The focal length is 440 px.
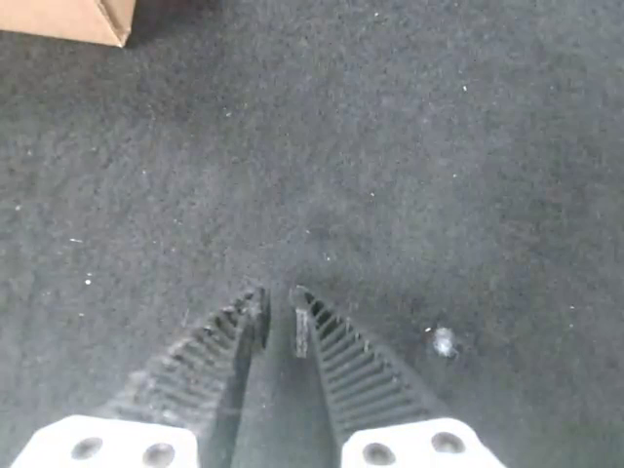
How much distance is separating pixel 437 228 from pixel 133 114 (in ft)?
0.34

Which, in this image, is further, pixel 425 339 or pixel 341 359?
pixel 425 339

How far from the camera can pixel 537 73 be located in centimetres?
14.7

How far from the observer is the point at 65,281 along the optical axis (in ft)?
0.43

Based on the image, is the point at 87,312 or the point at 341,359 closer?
the point at 341,359

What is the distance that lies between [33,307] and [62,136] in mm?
52

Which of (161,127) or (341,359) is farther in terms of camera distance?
(161,127)

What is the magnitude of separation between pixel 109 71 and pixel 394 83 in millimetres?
90

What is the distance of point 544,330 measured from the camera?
0.465ft

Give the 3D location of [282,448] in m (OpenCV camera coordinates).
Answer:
(-0.007, 0.067, 0.136)

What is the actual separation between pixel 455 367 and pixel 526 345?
2.3 cm

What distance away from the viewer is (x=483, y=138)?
145 mm

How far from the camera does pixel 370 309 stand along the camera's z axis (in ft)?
0.46

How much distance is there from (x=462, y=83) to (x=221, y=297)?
104mm

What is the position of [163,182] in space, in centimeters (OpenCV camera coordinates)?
(-4.4, -1.4, 13.7)

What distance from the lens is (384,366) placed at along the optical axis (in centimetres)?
10.2

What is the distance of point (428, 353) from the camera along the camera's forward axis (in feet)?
0.46

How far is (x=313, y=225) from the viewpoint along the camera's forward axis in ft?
0.47

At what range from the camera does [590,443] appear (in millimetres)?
137

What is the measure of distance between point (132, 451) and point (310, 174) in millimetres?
95

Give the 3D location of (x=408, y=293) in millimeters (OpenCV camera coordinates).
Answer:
(32, 21, 141)
